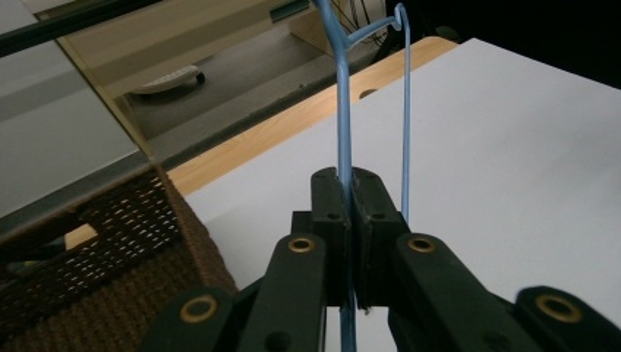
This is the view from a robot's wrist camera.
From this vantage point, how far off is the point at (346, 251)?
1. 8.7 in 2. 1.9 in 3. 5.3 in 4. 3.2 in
4
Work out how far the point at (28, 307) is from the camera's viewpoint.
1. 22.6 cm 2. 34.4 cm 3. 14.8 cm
2
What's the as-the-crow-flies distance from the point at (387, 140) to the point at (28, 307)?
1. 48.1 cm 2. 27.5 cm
1
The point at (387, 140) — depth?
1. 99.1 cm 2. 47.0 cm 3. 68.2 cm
2
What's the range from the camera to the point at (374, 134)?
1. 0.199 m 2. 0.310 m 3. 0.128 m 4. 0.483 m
4
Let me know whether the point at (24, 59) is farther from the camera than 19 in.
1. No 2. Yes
2
